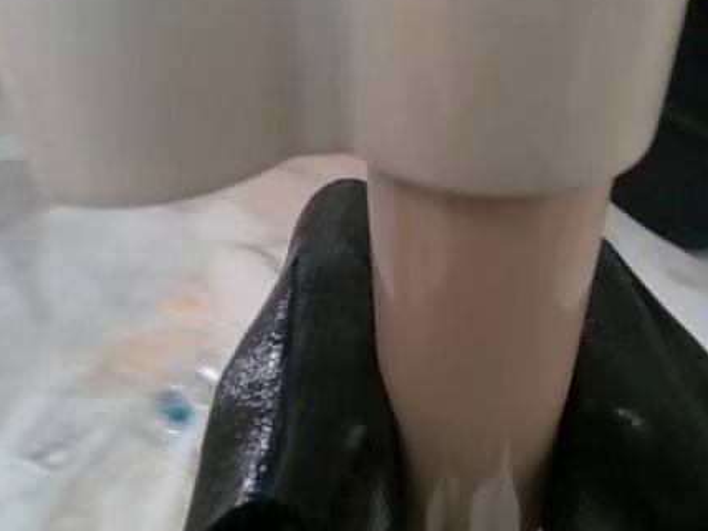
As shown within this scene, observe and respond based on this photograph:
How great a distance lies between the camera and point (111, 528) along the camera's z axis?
2.873ft

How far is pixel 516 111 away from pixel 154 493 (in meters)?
0.93

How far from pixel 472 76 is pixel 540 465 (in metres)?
0.04

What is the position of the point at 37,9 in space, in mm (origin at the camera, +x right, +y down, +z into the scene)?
(-33, -27, 69)

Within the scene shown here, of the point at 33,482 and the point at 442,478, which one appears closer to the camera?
the point at 442,478

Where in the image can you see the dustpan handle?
(475, 323)

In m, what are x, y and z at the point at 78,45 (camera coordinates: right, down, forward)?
(-0.029, -0.023, 0.070)

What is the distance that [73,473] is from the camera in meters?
0.93

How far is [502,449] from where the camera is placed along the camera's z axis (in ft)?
0.20

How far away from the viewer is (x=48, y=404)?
1013 millimetres

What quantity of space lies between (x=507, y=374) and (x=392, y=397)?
1.1cm

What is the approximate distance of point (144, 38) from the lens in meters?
0.07

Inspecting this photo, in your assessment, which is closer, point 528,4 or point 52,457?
point 528,4

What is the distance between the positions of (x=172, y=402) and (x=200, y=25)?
986mm

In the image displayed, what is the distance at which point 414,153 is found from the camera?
7.4cm

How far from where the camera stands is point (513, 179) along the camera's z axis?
0.07m

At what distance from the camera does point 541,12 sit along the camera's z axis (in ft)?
0.21

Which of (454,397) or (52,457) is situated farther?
(52,457)
